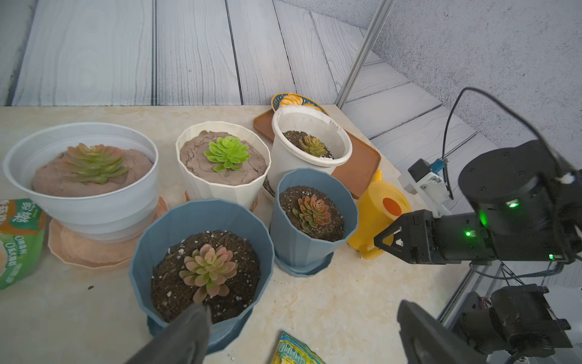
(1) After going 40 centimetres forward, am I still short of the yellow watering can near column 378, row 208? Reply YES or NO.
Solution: NO.
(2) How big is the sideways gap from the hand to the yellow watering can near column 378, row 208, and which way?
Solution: Right: 0.144 metres.
